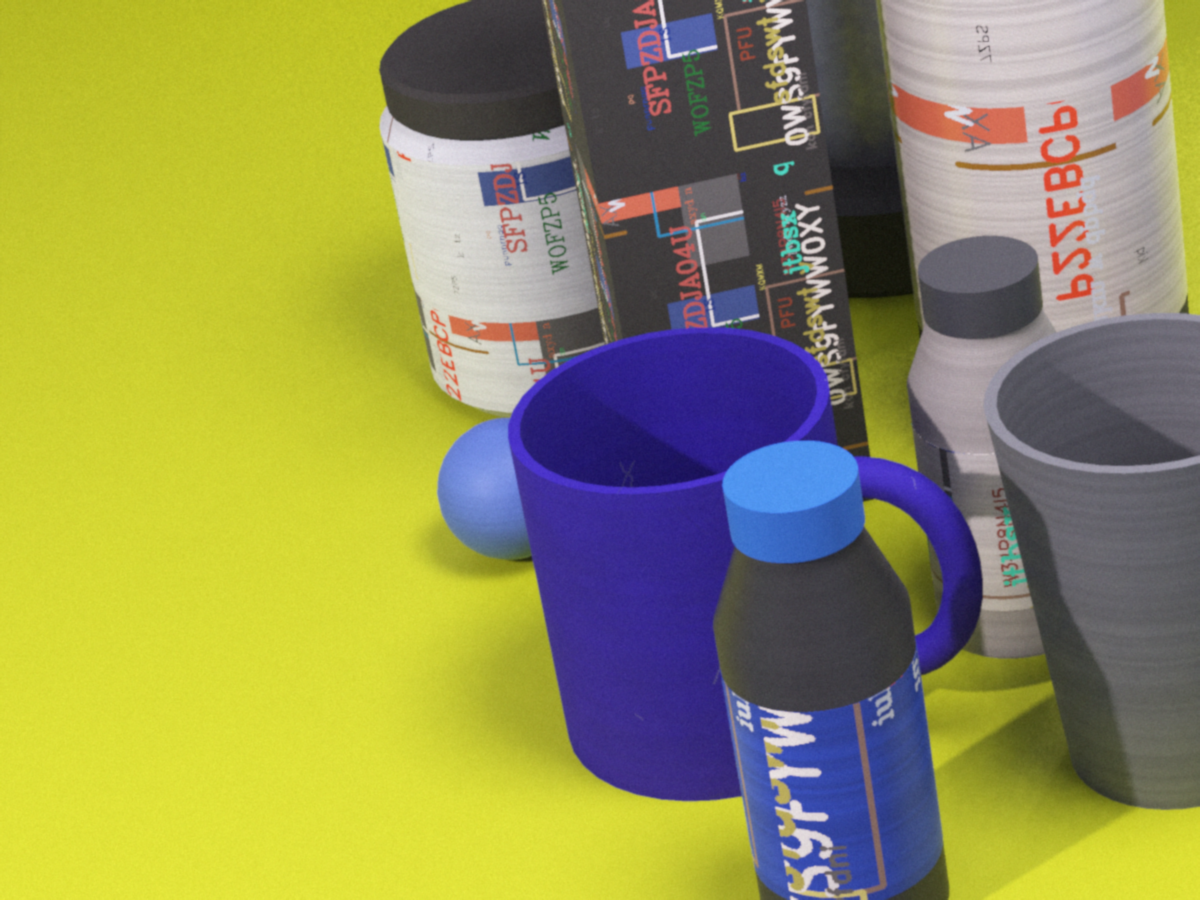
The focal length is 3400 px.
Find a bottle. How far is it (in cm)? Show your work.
Position in the image: (824, 688)
Edges: (724, 691), (918, 663)
Span in the image = √((918 − 724)² + (691 − 663)²) = 196 px
Real span ≈ 4.4 cm
Distance from the camera = focal length × real span / span in the image = 3400 × 4.4 / 196 = 76.3 cm
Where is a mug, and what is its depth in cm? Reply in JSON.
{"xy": [675, 540], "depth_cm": 80.9}
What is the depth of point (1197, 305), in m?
1.02
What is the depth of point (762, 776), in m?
0.77
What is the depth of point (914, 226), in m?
0.93
